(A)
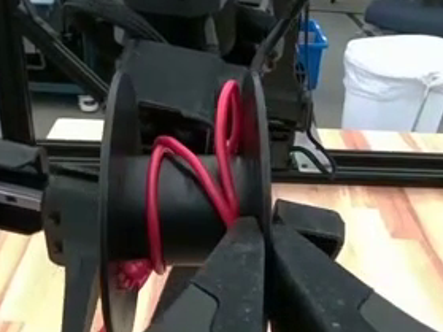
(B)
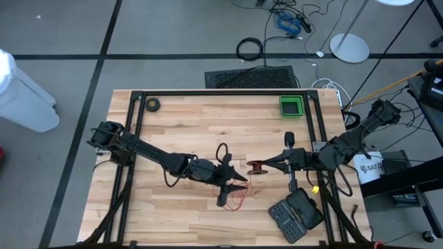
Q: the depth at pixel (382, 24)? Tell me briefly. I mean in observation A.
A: Along the camera's viewing axis, pixel (382, 24) is 8.7 feet out.
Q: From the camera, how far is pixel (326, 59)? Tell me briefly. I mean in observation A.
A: The camera is separated from pixel (326, 59) by 11.1 feet.
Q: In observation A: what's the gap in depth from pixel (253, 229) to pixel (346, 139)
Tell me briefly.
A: Behind pixel (253, 229), at a greater camera distance, sits pixel (346, 139), by 2.5 feet.
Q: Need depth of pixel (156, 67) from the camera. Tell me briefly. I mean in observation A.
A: The z-distance from the camera to pixel (156, 67) is 0.7 feet.
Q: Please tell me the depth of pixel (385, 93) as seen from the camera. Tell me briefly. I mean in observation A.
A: From the lens, pixel (385, 93) is about 5.8 feet away.
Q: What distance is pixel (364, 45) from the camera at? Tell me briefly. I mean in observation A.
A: From where the picture was taken, pixel (364, 45) is about 6.2 feet away.
